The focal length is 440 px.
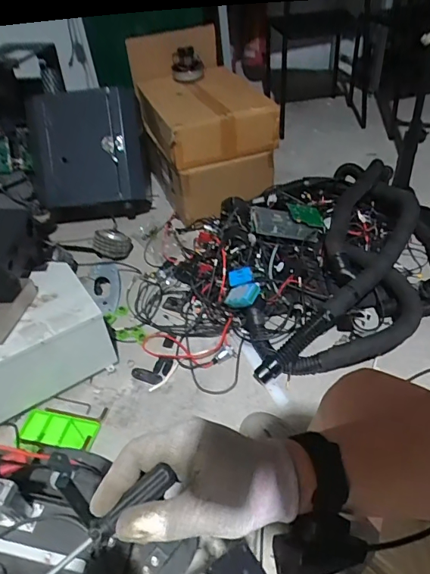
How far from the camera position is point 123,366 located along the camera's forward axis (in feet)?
3.853

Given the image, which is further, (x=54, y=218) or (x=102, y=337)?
(x=54, y=218)

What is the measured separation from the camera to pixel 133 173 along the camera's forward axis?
1.547 m

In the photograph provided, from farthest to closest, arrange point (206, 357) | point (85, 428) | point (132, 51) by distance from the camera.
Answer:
point (132, 51)
point (206, 357)
point (85, 428)

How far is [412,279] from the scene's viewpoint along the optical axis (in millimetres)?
1294

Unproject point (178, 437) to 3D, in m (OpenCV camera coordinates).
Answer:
(-0.026, 0.105, 0.310)

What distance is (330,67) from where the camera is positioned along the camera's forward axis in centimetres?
223.2

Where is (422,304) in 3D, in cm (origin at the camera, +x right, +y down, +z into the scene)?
(57.4, 4.9, 121.8)

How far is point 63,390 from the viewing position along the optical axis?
1.132 m

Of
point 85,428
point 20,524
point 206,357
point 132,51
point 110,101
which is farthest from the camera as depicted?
point 132,51

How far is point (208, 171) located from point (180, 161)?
97 millimetres

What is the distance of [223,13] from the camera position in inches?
68.11

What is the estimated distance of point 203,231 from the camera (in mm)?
1496

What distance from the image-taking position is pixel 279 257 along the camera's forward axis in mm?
1311

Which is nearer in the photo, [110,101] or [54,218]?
[110,101]

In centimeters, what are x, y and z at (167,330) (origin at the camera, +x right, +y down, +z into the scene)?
(-13.6, 12.5, 126.5)

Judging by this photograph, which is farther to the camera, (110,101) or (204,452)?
(110,101)

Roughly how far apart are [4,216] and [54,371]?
395mm

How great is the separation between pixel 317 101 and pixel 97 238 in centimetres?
141.3

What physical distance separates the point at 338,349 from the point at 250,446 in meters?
0.812

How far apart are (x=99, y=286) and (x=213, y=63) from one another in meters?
0.956

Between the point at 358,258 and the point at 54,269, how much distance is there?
2.804 feet

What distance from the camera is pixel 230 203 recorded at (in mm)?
1440
